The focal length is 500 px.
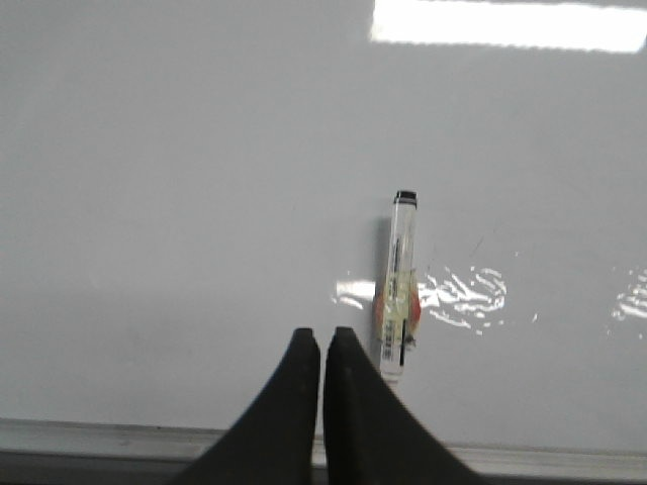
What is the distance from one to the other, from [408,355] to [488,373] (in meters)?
0.054

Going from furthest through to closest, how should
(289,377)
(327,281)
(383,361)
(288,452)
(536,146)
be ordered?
(536,146) > (327,281) > (383,361) > (289,377) > (288,452)

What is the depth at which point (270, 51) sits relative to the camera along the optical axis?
35.7cm

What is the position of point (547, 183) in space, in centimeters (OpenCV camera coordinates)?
(15.7, -2.7, 35.2)

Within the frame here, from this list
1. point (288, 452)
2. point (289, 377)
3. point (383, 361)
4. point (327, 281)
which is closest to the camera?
point (288, 452)

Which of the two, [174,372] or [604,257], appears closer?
[174,372]

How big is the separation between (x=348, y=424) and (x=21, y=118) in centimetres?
35.0

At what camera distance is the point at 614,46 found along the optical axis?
370mm

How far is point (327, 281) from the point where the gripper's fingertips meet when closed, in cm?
21.7

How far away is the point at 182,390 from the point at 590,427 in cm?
26.5

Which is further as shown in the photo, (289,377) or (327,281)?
(327,281)

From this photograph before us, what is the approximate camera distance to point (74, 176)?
0.335m

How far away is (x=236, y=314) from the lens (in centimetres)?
32.6

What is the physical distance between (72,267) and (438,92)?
0.276 metres

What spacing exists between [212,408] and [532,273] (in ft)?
0.752

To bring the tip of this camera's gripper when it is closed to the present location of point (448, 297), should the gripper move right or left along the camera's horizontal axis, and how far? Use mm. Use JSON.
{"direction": "right", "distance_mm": 84}

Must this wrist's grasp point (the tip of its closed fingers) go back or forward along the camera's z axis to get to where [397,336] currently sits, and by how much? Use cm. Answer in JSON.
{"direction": "forward", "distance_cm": 19.0}

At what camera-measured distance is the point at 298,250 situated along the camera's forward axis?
1.100ft

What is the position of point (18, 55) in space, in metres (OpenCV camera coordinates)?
(-0.210, -0.115, 0.346)

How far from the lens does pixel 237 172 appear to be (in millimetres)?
342

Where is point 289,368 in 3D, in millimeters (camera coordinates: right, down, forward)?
(-6, 27, 92)

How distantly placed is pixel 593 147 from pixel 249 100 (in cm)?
24.7

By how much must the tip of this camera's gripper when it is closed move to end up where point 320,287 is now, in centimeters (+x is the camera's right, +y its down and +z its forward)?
(-0.2, 1.0, 21.6)

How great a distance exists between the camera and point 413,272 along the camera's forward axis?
32.8 centimetres

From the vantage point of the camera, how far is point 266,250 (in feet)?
1.096

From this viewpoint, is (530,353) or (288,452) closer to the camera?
(288,452)

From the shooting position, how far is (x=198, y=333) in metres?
0.323
